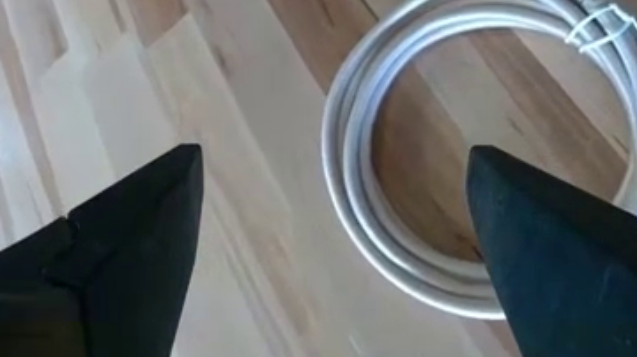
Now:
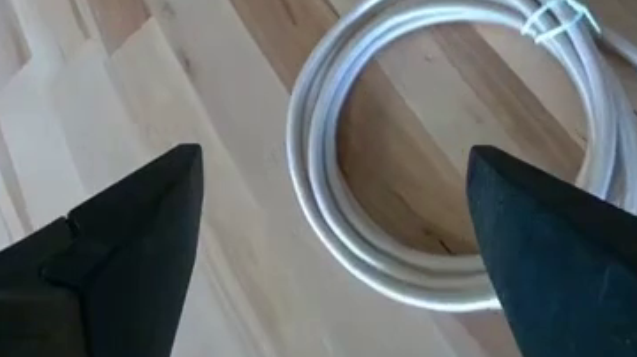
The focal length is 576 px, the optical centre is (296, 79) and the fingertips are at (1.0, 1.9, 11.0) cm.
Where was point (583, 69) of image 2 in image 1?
[628, 81]
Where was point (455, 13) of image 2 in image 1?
[497, 19]
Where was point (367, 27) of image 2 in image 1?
[405, 31]
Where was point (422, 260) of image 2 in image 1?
[455, 267]
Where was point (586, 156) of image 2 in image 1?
[629, 170]
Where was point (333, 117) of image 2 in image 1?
[369, 120]
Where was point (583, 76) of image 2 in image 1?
[628, 88]
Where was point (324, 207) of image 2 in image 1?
[358, 210]
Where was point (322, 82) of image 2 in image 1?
[359, 85]
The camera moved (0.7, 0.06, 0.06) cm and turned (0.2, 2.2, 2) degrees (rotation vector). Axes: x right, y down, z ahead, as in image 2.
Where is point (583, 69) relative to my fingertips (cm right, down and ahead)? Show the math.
Same point in image 1: (628, 81)
Lens distortion: small, but the point shifts too little to triangulate reliably
Estimated depth ~ 21.6 cm
Right of the camera = (x - centre x) * depth / focal length = (583 - 296) * 21.6 / 576 = 10.8 cm
Down from the camera = (y - centre y) * depth / focal length = (69 - 79) * 21.6 / 576 = -0.4 cm
From the fingertips = (right, down, depth) - fingertips = (10.8, -0.4, 21.6) - (1.0, 1.9, 11.0) = (9.8, -2.3, 10.6) cm
Is that point where the fingertips would close? no
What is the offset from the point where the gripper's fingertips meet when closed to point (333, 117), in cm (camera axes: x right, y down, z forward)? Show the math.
Same point in image 1: (369, 120)
Lens distortion: small
Without the rotation = (369, 120) rotated by (-0.2, -2.2, -2) degrees = (348, 120)
Parallax in x = 348 - 333 = 15 px
Pixels from centre = 348 - 296 = 52 px
Depth = (focal length * move right - pixels from centre * move ahead) / parallax = (576 * 0.7 - 52 * 0.06) / 15 = (403.2 - 3.12) / 15 = 400.08 / 15 = 26.7 cm
Right of the camera = (x - centre x) * depth / focal length = (333 - 296) * 26.7 / 576 = 1.7 cm
Down from the camera = (y - centre y) * depth / focal length = (117 - 79) * 26.7 / 576 = 1.8 cm
From the fingertips = (right, down, depth) - fingertips = (1.7, 1.8, 26.7) - (1.0, 1.9, 11.0) = (0.7, -0.1, 15.7) cm
Is that point where the fingertips would close? no
